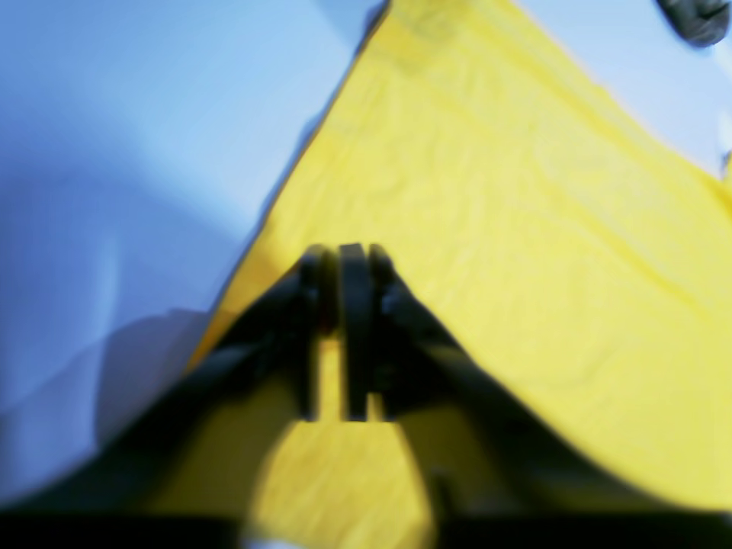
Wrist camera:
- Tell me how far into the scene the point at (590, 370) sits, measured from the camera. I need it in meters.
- 0.273 meters.
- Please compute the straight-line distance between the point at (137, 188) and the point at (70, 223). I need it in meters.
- 0.031 meters.
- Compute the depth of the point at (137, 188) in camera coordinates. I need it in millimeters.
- 179 millimeters.
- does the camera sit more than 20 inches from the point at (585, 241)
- No.
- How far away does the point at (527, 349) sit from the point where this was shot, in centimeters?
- 25.4 centimeters.
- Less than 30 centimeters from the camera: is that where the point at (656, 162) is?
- No.
